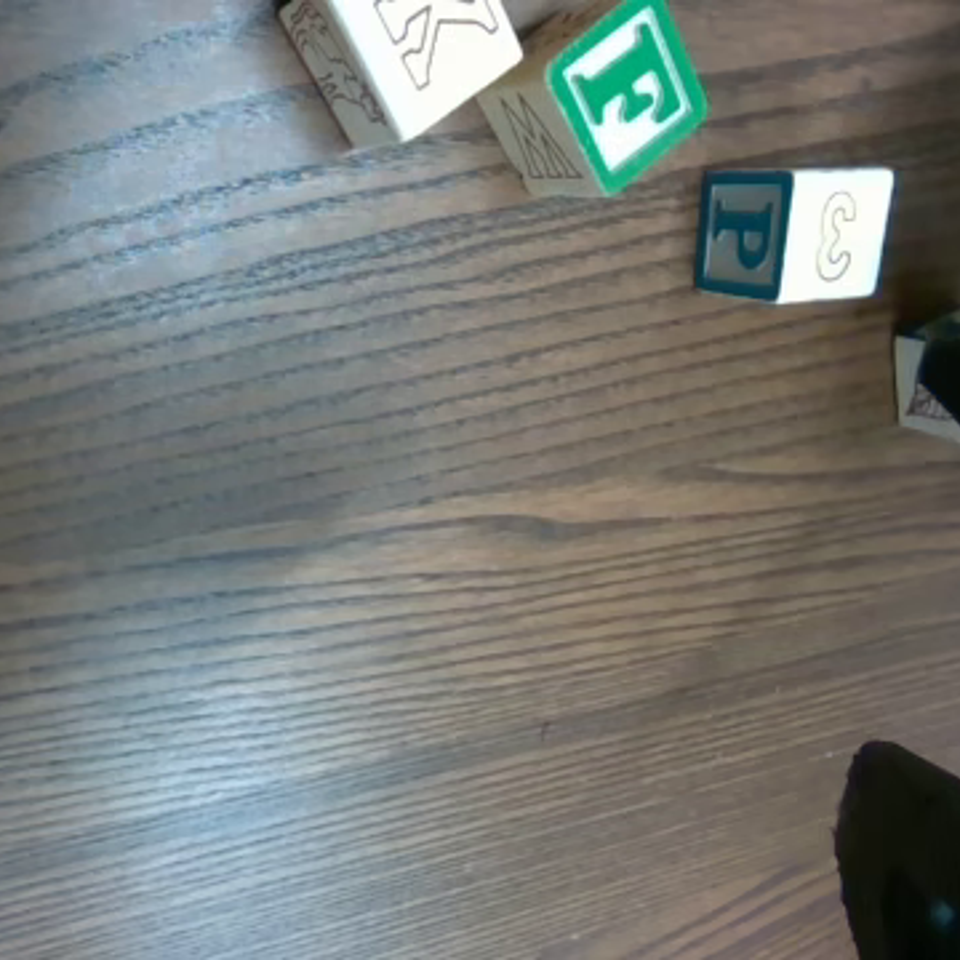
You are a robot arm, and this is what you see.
Question: Verify: TCP axis passes within 5 centimeters of the pale block at (793, 222). Write 1 for yes and 0 for no.
Answer: 0

Question: find the forward offset of the pale block at (793, 222) from the fingertips along the approach axis
Measure in cm.
Answer: Roughly 12.9 centimeters

